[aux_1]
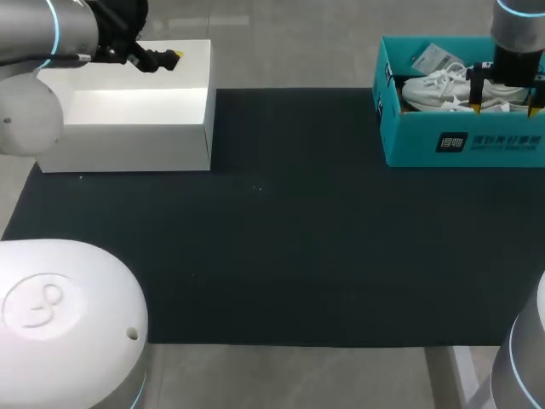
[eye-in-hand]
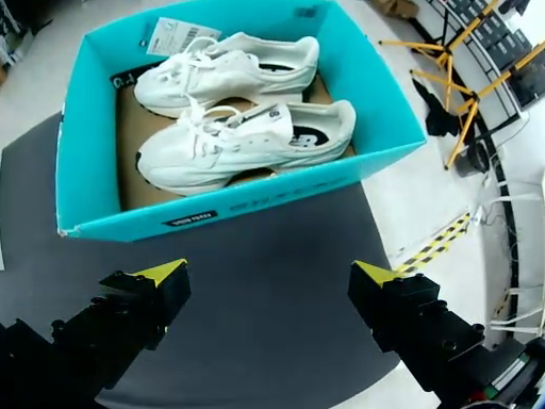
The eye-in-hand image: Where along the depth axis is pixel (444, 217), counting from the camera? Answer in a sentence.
Relative to the camera, pixel (444, 217) sits at a depth of 1319 millimetres.
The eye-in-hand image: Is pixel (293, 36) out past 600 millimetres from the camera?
No
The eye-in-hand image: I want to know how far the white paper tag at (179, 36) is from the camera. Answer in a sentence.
The distance from the camera to the white paper tag at (179, 36) comes out to 256 millimetres.
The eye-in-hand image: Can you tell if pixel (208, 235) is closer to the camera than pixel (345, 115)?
No
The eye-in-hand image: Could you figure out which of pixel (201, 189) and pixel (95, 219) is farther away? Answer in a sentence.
Looking at pixel (201, 189) and pixel (95, 219), the one further back is pixel (201, 189).
